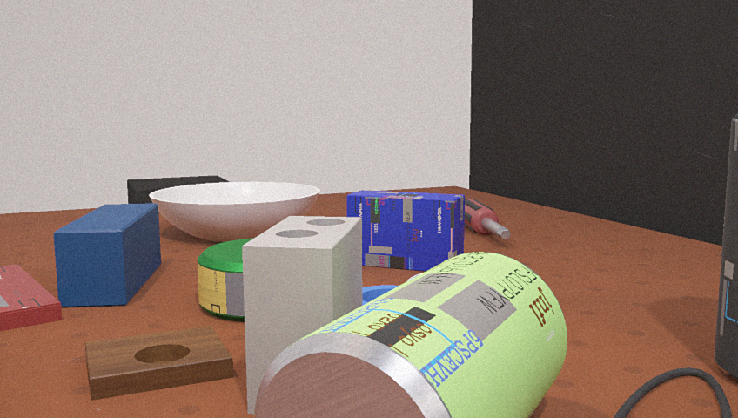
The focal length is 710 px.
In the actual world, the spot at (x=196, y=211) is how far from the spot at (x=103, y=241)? approximately 16.3 cm
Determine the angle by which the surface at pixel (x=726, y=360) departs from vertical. approximately 0°
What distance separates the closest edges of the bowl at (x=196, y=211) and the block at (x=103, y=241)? approximately 5.1 cm
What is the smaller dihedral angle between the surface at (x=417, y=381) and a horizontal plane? approximately 59°
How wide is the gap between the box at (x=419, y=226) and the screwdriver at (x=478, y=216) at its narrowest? approximately 6.5 cm
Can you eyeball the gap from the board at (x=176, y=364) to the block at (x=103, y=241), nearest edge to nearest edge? approximately 9.0 cm
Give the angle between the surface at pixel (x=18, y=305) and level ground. approximately 1°
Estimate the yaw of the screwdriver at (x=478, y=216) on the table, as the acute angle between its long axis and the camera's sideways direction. approximately 84°
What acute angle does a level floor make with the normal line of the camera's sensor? approximately 9°
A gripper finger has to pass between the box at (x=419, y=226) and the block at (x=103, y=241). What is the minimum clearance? approximately 14.4 cm
